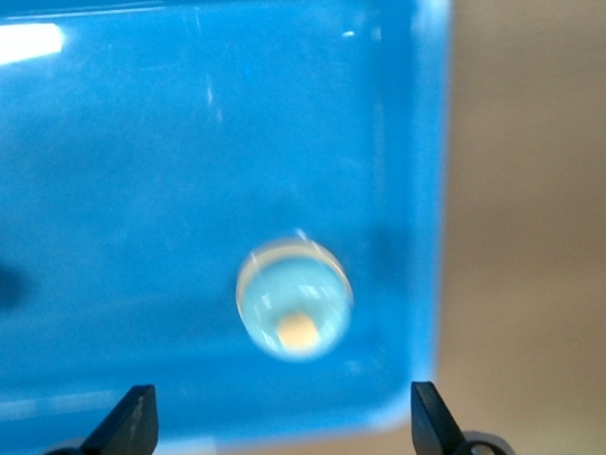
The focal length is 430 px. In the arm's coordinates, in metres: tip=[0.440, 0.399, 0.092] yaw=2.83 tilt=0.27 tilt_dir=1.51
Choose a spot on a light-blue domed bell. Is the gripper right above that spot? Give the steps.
Light-blue domed bell: at (292, 300)
Where the gripper would land: (281, 311)
Offset right in the picture ≈ 0.006 m
Offset up in the picture ≈ 0.004 m
Picture right, in the arm's axes = (cos(yaw), sin(yaw)) = (cos(2.83), sin(2.83)) = (-0.952, 0.307)
Picture up, in the arm's axes = (-sin(yaw), cos(yaw)) = (-0.307, -0.952)
Move = offset right * picture right + offset up * picture up = 0.006 * (-0.952, 0.307) + 0.004 * (-0.307, -0.952) = (-0.007, -0.002) m
Target = tip + move = (0.440, 0.399) + (-0.007, -0.002) = (0.433, 0.397) m
Length of the move = sqrt((-0.007)^2 + (-0.002)^2) = 0.007 m
Lined up (within 0.02 m)? 0.007 < 0.02, so yes
